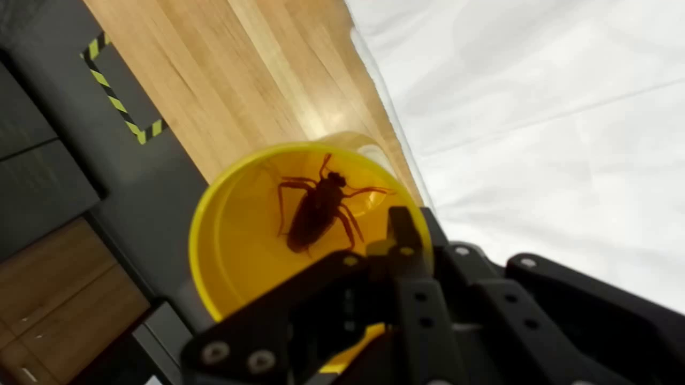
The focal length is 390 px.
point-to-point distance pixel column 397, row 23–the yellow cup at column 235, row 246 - 26.0 cm
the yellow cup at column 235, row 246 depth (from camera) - 17.7 cm
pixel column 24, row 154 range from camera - 195.5 cm
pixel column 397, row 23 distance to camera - 34.5 cm
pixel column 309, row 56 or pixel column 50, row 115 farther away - pixel column 50, row 115
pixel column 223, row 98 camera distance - 45.9 cm
